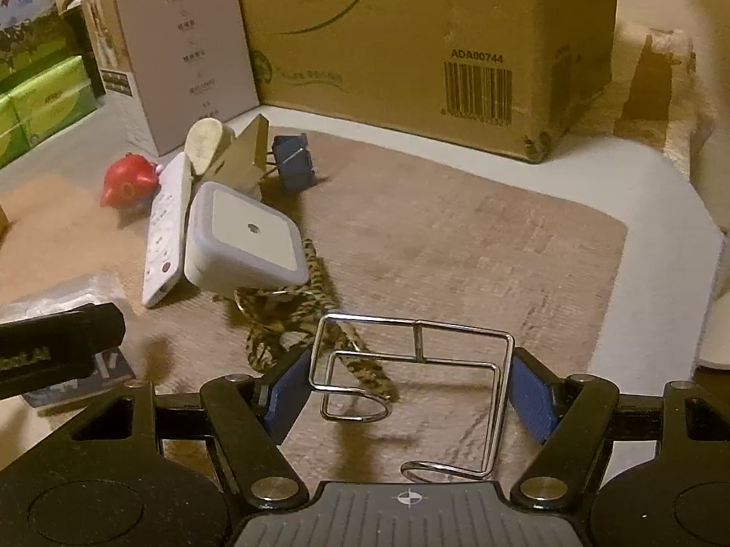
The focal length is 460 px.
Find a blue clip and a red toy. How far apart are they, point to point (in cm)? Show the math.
Blue clip: pixel (292, 158), depth ≈ 30.9 cm
Red toy: pixel (128, 183), depth ≈ 30.1 cm
Difference in the image plane ≈ 13.2 cm
Depth difference = 30.9 − 30.1 = 0.8 cm
Straight-line distance = √(difference in the image plane² + depth difference²) = √(13.2² + 0.8²) = 13.2 cm
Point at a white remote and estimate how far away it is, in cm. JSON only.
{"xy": [165, 230], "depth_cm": 26.6}
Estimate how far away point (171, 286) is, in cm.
23.7
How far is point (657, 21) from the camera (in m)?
0.694
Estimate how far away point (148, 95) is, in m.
0.365
